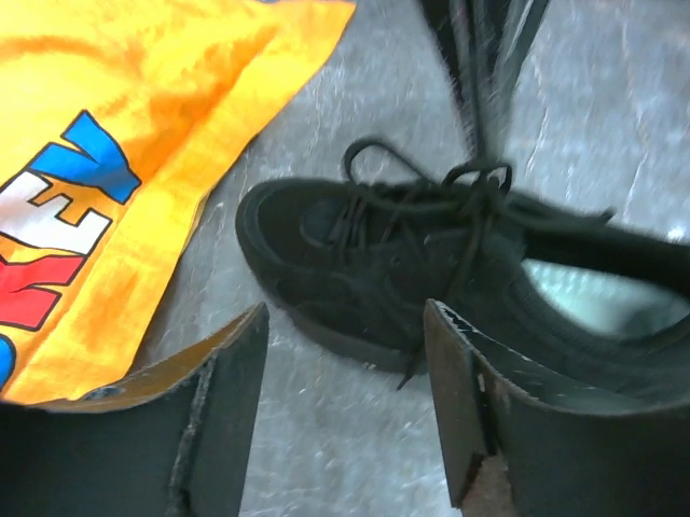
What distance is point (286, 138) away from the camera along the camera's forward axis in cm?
36.7

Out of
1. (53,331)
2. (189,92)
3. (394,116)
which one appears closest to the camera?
(53,331)

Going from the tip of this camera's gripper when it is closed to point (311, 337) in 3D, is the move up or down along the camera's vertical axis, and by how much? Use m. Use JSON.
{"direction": "down", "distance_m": 0.033}

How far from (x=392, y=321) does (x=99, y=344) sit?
173 mm

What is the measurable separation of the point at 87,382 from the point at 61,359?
0.065 ft

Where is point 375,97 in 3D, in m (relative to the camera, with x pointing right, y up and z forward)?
(0.021, 0.142, 0.370)

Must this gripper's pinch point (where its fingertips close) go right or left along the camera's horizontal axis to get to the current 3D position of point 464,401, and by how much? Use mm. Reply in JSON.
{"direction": "right", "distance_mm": 29}

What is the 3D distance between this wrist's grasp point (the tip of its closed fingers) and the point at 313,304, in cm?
10.0

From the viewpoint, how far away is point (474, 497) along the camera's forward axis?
9.2 cm

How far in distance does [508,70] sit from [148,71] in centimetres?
28.2

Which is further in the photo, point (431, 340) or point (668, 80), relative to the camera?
point (668, 80)

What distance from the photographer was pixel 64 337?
0.775 feet

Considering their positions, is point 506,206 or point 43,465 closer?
point 43,465

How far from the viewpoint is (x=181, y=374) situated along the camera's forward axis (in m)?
0.085

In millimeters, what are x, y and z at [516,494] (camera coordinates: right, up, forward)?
(28, -39, 70)

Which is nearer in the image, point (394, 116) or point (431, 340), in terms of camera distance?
point (431, 340)

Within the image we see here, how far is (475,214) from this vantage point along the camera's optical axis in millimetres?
183

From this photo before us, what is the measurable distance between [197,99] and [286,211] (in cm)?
14.9

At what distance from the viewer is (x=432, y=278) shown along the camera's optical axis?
20.1cm

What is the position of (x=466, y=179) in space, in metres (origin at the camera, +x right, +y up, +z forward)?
(0.052, 0.037, 0.192)

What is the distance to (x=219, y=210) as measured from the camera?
0.346 m

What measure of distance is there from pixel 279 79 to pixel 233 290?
197 mm

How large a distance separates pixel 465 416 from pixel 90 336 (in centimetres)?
23.1

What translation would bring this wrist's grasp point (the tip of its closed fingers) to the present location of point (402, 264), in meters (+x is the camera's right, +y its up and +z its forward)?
(0.027, 0.016, 0.059)

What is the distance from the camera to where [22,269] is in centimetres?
24.9

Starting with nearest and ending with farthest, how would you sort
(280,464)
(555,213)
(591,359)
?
(591,359), (555,213), (280,464)

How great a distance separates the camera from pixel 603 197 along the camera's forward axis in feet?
0.977
